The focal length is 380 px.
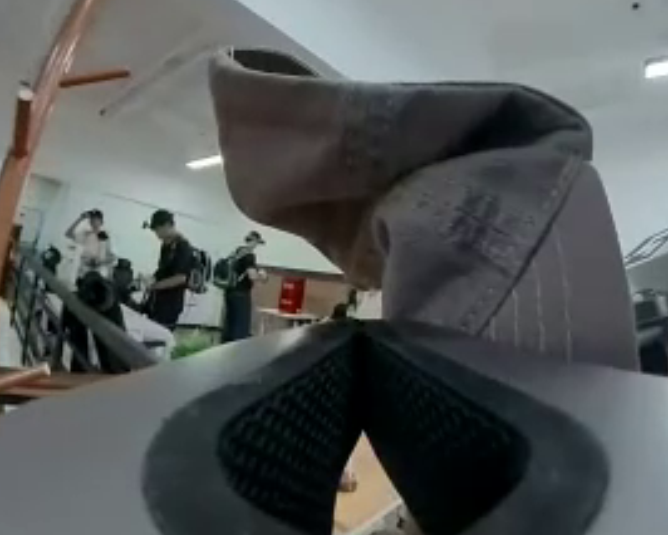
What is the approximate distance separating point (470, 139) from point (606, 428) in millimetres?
84

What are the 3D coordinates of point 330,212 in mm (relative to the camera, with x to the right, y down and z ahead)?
(-1, -18, 126)

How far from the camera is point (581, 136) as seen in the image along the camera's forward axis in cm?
9.9

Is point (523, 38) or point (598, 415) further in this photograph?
point (523, 38)

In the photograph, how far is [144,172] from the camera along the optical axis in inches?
202.46

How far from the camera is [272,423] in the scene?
82 mm

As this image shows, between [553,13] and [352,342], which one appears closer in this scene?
[352,342]

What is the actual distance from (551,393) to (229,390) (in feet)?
0.213

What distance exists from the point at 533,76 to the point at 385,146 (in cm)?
327.2

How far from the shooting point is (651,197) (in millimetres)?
2532

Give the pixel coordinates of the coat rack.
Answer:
(1,217)

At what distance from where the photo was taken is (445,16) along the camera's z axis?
1765mm

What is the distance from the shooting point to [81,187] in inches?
181.03

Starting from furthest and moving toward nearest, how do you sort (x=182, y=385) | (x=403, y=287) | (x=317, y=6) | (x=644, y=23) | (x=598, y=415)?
(x=644, y=23), (x=317, y=6), (x=403, y=287), (x=182, y=385), (x=598, y=415)

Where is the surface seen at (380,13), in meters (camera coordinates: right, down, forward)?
(0.187, -1.053, 1.331)

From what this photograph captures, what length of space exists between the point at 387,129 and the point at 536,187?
1.91 inches

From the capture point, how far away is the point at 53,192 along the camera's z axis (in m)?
4.394

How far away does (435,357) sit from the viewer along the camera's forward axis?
0.308 feet
